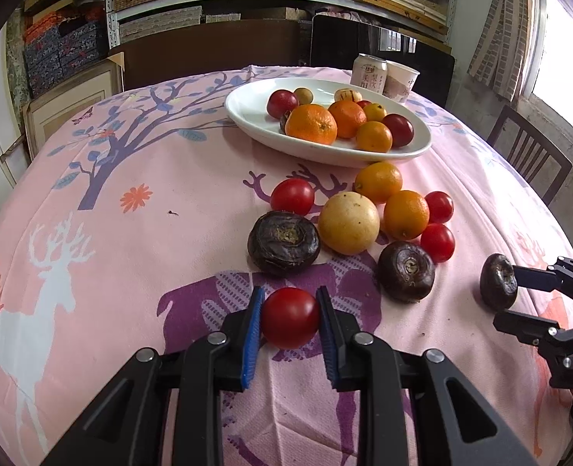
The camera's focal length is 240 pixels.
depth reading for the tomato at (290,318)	10.2 cm
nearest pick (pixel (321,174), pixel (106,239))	pixel (106,239)
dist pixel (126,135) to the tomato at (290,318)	31.8 cm
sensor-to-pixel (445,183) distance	22.5 cm
